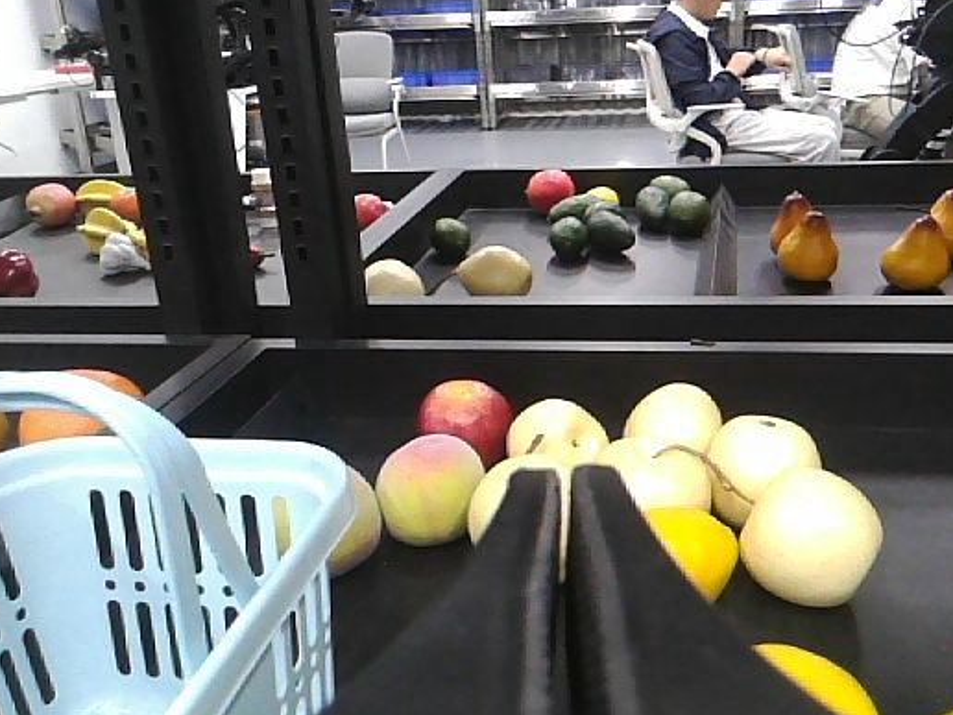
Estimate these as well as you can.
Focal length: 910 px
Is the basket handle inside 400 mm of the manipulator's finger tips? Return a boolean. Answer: True
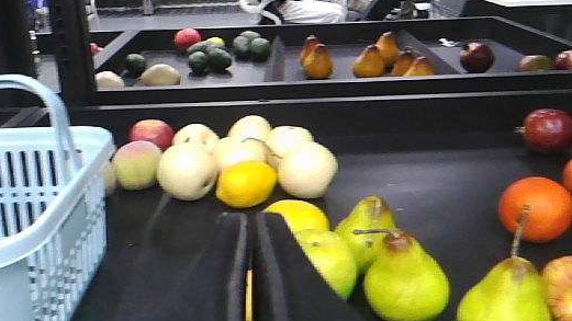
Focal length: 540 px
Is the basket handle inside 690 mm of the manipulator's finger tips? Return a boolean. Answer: True
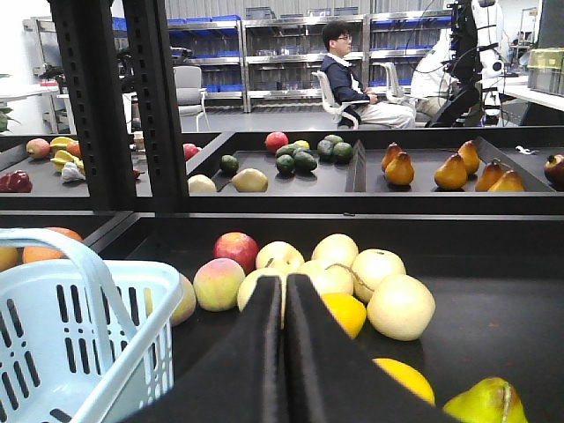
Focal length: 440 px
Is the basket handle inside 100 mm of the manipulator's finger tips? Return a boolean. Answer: False
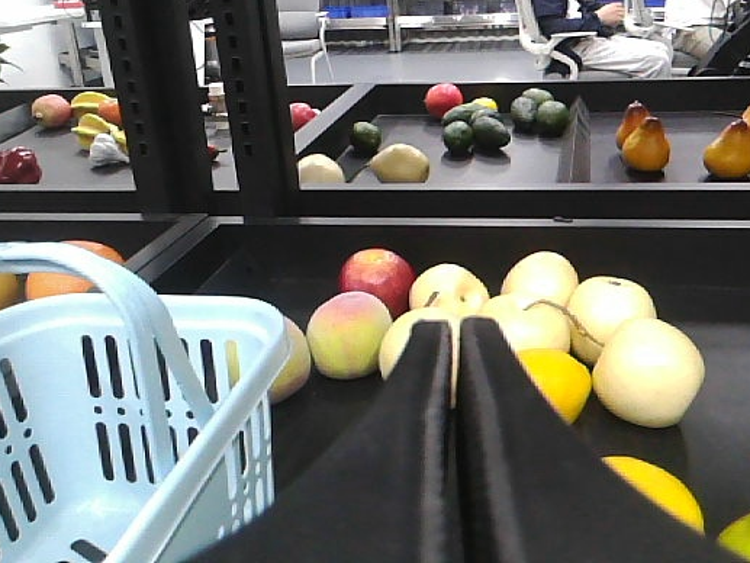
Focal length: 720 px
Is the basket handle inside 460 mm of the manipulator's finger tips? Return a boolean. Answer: True
